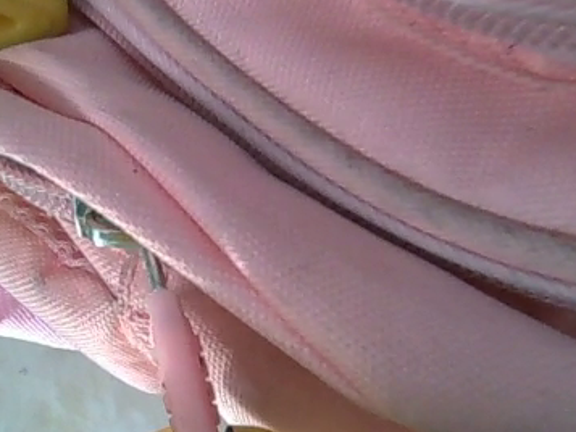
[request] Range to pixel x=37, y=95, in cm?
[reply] 9.0 cm
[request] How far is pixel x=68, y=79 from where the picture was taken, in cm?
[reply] 8.8 cm
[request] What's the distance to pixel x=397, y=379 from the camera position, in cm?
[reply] 7.3 cm
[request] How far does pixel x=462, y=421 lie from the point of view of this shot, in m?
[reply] 0.072 m
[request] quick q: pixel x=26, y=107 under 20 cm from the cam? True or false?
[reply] true
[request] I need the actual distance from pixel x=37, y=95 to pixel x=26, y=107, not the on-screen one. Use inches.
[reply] 0.2 in
